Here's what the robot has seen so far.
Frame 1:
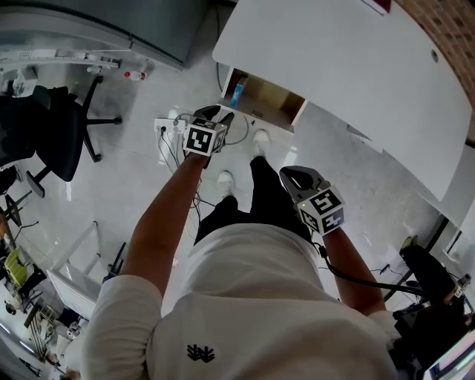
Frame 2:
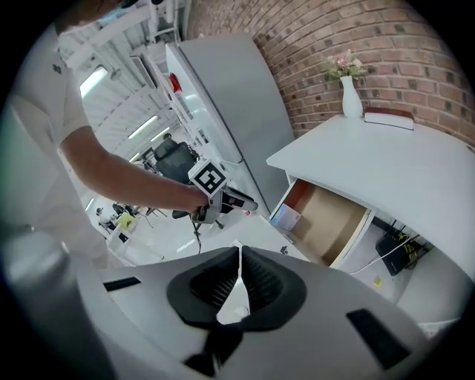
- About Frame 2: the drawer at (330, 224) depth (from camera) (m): 0.352
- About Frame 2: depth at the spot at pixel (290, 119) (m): 0.856
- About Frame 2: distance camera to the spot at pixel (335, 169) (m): 0.232
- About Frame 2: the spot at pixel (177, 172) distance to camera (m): 1.415
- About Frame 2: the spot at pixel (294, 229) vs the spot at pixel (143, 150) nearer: spot at pixel (294, 229)
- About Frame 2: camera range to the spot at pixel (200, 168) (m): 0.234
